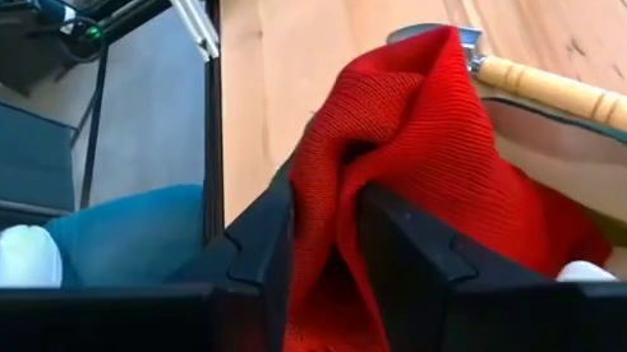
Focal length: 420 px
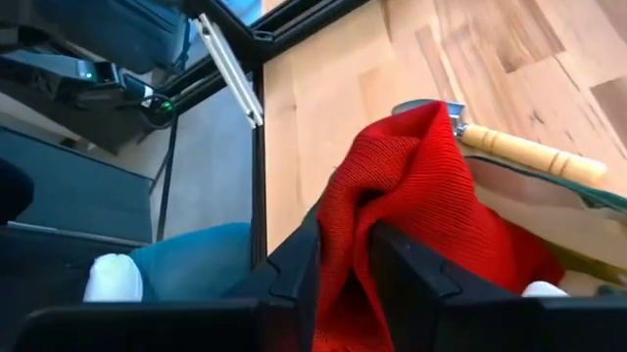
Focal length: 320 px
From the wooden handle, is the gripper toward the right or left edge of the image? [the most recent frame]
left
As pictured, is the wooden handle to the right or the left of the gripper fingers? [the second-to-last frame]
right
